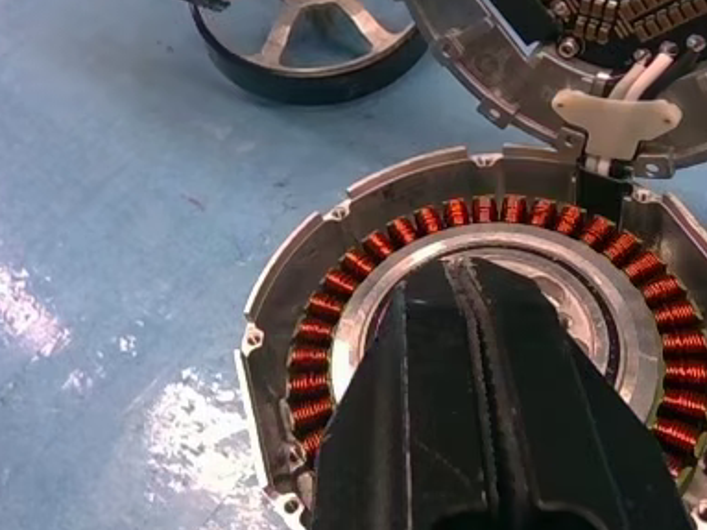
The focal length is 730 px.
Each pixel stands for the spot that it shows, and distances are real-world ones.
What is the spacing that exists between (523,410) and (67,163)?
0.728 ft

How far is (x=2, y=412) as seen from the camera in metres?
0.195

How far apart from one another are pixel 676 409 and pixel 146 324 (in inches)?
5.26

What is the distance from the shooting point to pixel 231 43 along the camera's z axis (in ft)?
0.889

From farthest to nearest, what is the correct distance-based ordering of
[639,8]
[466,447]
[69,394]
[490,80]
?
[69,394]
[490,80]
[639,8]
[466,447]

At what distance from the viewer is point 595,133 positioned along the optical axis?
149 mm

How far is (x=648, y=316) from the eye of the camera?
13.9 cm

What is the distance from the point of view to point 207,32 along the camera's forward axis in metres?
0.241

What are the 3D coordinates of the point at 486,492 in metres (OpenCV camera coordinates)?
(0.011, 0.019, 0.062)

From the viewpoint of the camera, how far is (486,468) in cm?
6.4

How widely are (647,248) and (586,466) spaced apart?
0.329 feet

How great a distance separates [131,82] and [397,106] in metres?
0.106

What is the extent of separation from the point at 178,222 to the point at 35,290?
4.5cm

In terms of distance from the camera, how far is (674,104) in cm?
13.7

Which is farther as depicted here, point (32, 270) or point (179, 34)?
point (179, 34)

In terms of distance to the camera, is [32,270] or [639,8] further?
[32,270]

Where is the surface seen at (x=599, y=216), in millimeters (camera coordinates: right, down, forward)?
(52, -10, 154)

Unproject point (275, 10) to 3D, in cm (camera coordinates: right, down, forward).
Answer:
(-3.0, -9.8, 27.4)

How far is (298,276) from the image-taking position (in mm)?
159

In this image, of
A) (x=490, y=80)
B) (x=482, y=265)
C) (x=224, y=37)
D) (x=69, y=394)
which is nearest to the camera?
(x=482, y=265)

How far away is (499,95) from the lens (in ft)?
0.515

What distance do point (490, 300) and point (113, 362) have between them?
13.9 centimetres
